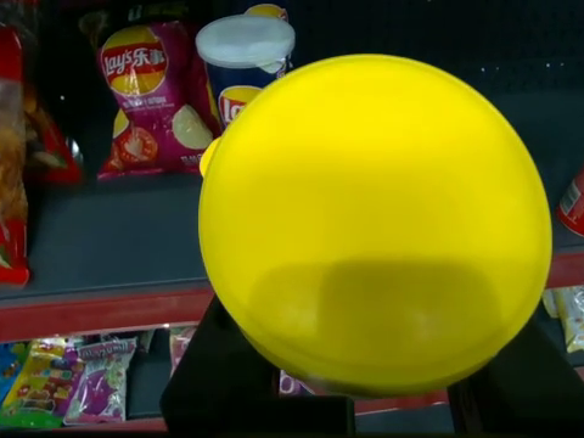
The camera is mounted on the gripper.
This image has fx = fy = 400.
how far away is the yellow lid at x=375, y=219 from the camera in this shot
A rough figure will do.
7 cm
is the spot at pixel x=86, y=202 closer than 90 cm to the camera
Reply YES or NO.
YES
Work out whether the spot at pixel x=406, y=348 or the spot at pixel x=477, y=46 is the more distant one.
The spot at pixel x=477, y=46
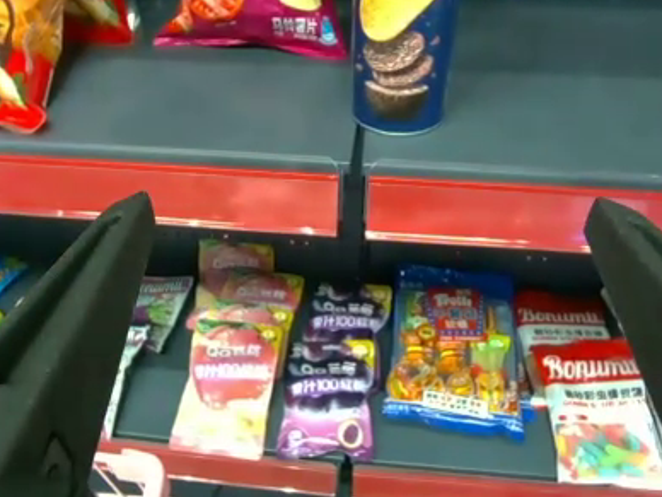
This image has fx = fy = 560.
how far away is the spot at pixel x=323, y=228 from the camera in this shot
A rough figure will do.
36 cm
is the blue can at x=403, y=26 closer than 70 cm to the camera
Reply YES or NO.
YES
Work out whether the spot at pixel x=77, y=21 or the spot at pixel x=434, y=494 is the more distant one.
The spot at pixel x=434, y=494
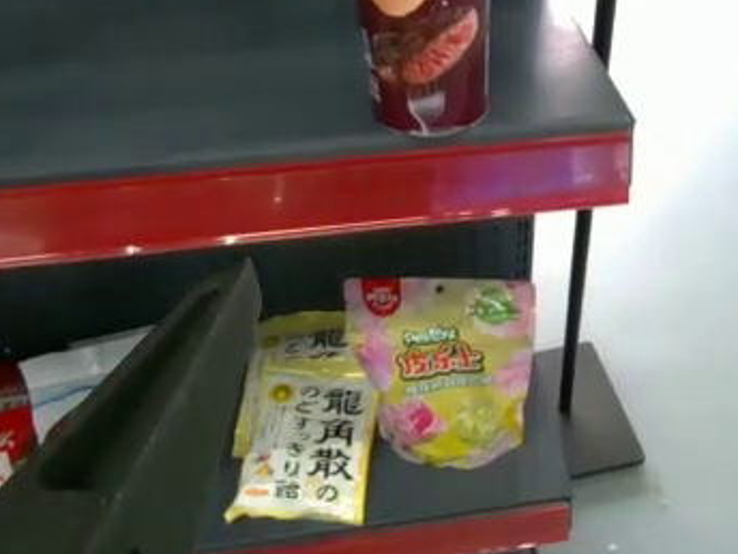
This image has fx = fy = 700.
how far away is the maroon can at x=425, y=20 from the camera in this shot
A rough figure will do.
35 cm
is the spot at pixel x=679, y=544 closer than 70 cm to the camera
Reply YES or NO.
NO
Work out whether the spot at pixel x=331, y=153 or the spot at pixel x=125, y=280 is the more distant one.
The spot at pixel x=125, y=280
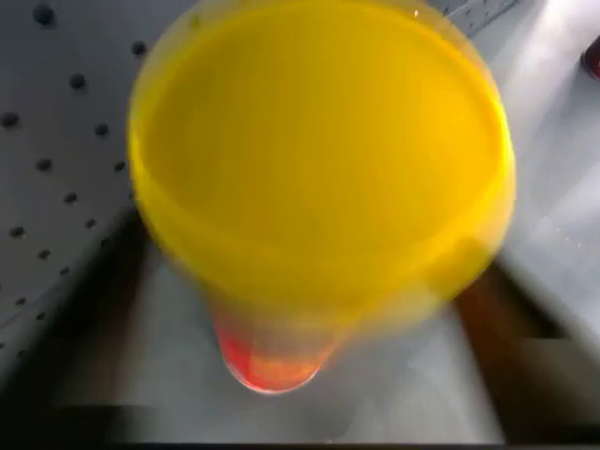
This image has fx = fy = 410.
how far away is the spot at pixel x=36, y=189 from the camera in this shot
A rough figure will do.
18 cm
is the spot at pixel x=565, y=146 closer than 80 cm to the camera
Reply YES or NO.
YES
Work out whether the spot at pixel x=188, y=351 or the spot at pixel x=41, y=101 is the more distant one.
The spot at pixel x=188, y=351
